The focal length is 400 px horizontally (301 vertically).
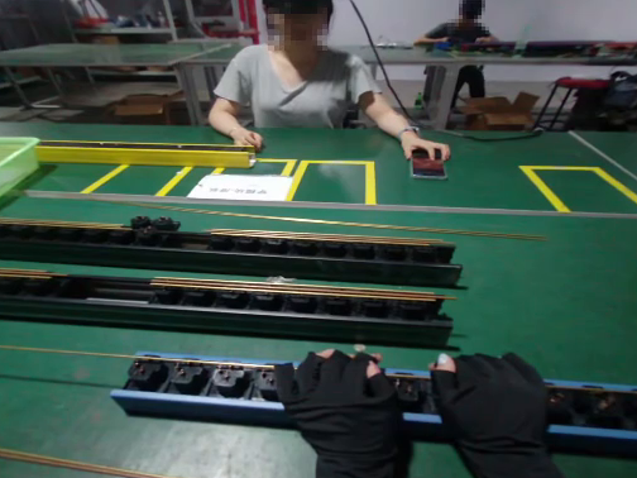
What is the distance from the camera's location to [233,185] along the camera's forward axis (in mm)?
902

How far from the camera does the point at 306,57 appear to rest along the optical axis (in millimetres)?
1133

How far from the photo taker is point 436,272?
0.565m

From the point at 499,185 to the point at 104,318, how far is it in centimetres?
83.9

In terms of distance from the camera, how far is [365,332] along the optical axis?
0.486 meters

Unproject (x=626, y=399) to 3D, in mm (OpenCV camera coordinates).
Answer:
(281, 194, 371)

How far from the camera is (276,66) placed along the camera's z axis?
3.920 ft

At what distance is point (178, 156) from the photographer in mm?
984

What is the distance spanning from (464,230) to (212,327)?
48.8 centimetres

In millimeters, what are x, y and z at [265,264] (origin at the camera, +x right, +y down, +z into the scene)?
(-79, 51, 594)

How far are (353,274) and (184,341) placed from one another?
0.829 feet

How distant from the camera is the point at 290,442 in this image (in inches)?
15.11

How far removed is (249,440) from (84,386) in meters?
0.211

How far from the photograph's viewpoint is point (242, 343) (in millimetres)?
490

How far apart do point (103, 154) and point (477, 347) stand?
0.981 m

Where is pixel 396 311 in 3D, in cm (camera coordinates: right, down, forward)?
(9.2, 11.3, 47.0)

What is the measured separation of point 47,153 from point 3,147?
10.6 centimetres

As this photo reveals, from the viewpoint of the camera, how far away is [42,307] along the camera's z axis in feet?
1.665
